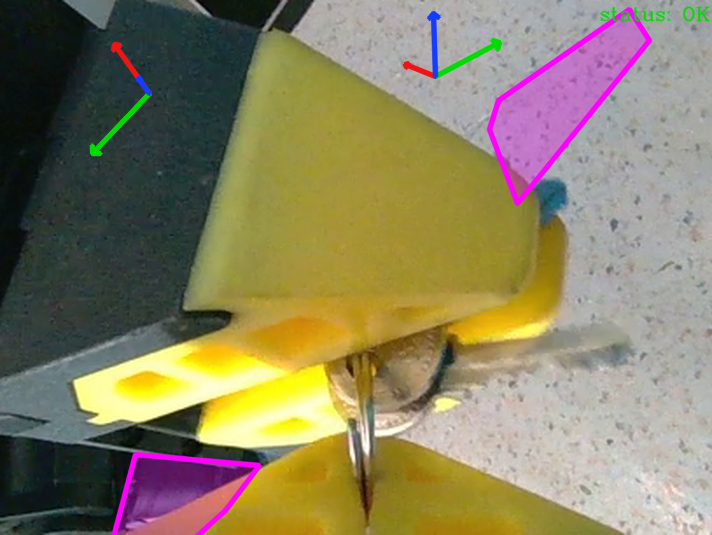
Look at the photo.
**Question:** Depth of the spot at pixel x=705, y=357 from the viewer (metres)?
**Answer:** approximately 0.211 m

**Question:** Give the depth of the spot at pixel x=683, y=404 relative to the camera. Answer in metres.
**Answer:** approximately 0.216 m

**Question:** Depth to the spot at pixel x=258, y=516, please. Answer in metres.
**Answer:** approximately 0.073 m

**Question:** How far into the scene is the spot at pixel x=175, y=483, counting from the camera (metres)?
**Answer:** approximately 0.407 m

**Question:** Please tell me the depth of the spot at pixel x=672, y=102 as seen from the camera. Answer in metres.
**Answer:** approximately 0.225 m

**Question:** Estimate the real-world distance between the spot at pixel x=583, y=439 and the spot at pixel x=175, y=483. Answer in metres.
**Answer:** approximately 0.255 m

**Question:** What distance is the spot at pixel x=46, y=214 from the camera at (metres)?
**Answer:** approximately 0.091 m

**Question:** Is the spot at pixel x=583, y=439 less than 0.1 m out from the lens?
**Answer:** no

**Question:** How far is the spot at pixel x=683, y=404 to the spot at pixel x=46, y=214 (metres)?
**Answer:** approximately 0.196 m

